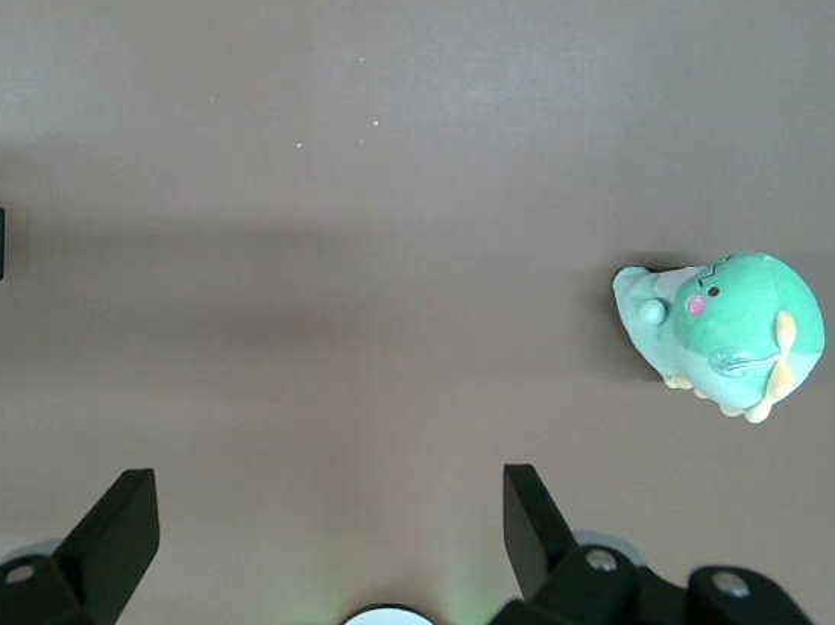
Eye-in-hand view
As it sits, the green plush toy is 17.7 centimetres tall.
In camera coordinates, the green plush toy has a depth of 44.6 centimetres.
